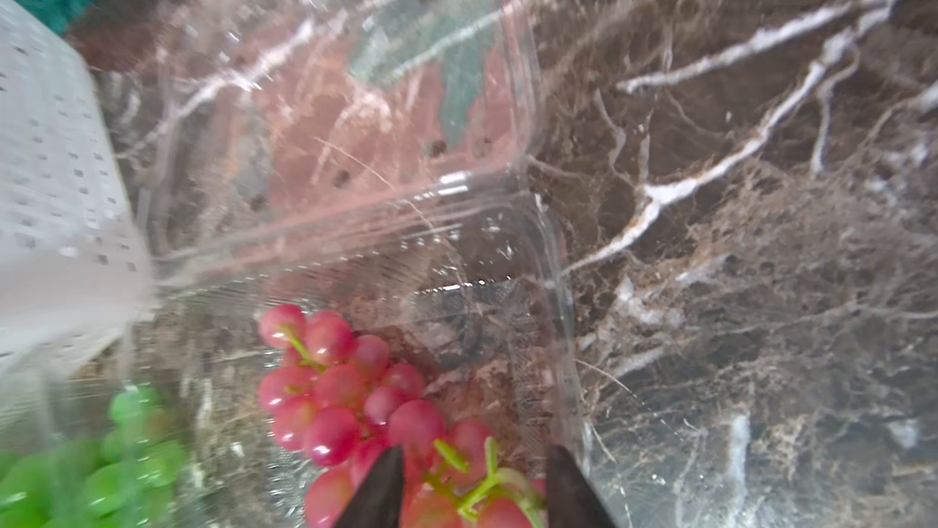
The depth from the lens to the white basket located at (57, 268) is 16.2 cm.
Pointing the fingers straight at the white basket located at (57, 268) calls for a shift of 18.9 cm to the left and 1.2 cm up.
